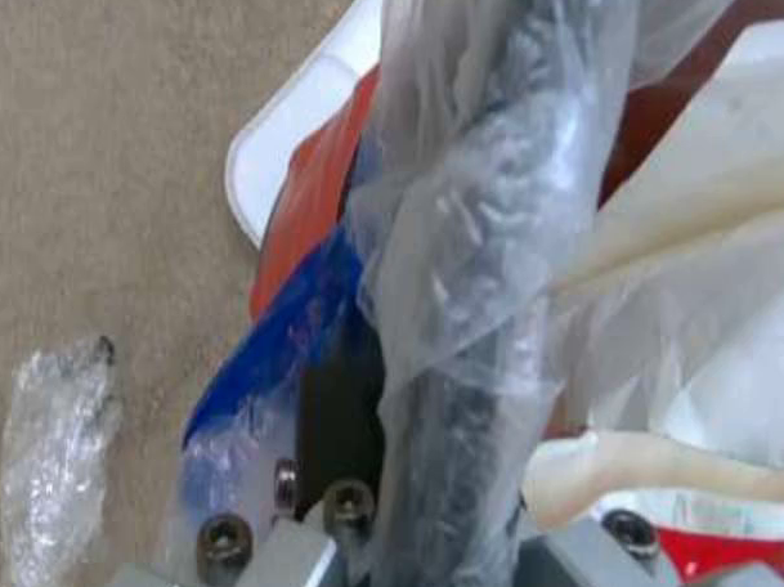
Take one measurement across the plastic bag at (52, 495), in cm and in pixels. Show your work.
True size ≈ 5.8 cm
Opposite edges: (1, 486), (102, 505)
Size in the image = √((102 − 1)² + (505 − 486)²) = 103 px
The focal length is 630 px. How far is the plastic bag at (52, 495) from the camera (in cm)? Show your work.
Depth = focal length × true size ÷ size in the image = 630 × 5.8 ÷ 103 = 35.5 cm
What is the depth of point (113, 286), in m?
0.437
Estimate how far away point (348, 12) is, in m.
0.518
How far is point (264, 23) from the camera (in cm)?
49.3
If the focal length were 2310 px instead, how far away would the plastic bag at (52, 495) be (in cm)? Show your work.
Depth = focal length × true size ÷ size in the image = 2310 × 5.8 ÷ 103 = 130.1 cm
